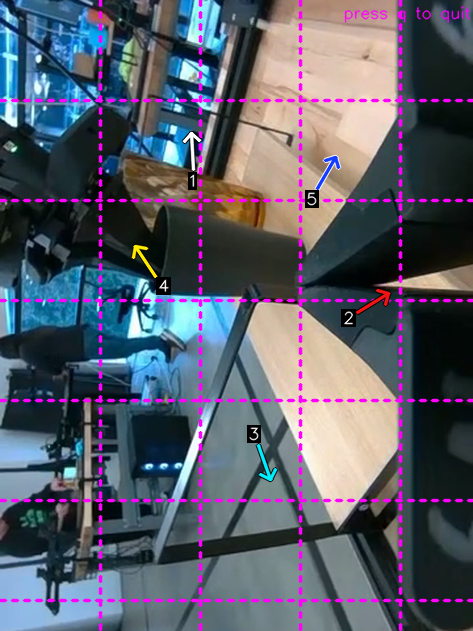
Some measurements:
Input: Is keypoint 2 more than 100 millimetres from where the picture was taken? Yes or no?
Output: no
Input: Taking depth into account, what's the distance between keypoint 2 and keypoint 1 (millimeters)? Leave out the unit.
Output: 2281
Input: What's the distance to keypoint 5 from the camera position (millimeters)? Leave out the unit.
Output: 442
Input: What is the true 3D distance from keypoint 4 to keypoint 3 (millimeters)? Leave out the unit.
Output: 2160
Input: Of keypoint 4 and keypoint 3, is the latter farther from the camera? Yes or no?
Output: yes
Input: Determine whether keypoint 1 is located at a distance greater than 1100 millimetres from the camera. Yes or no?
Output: yes
